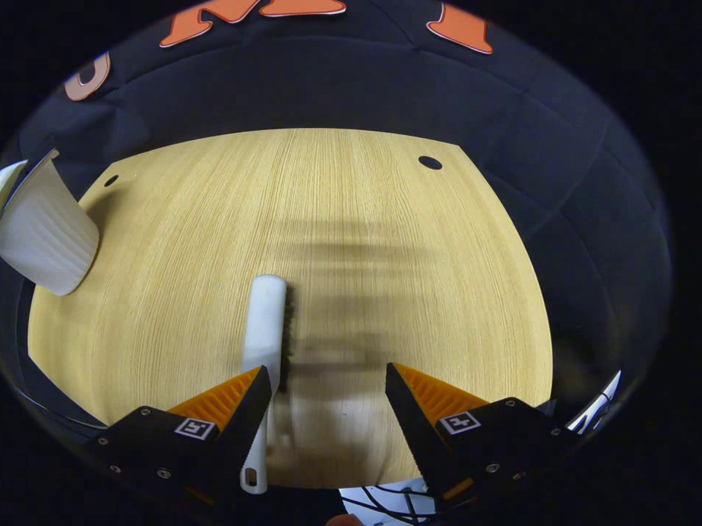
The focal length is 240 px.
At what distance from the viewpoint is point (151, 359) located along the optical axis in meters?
0.17

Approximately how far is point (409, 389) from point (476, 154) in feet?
1.95

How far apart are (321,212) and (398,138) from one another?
318 millimetres

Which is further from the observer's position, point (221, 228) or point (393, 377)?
point (221, 228)

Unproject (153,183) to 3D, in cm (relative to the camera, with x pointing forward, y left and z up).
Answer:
(31.3, 37.8, 18.5)

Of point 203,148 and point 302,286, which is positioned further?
point 203,148

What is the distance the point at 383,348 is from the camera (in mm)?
218

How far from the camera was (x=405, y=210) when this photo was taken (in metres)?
0.32

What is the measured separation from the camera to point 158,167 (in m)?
0.34

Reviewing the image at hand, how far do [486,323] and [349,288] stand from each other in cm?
17.6

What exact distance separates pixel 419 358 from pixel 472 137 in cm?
53.1

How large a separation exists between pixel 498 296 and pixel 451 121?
41.8 cm

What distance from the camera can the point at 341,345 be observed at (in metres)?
0.21

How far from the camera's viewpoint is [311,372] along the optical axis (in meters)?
0.20

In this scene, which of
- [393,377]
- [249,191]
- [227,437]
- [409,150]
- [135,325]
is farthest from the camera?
[409,150]

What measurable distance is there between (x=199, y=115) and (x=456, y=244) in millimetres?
559

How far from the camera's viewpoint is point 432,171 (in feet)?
1.28

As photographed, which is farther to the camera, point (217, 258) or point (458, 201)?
point (458, 201)

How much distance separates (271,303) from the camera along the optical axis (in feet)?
0.64

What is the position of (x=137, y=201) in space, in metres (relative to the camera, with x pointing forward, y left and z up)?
(0.285, 0.391, 0.137)

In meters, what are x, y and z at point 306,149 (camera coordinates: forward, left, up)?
(0.387, 0.076, 0.243)

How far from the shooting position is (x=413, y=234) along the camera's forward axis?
0.30 m

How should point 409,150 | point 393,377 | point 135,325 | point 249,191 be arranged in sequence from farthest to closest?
point 409,150 > point 249,191 > point 135,325 > point 393,377
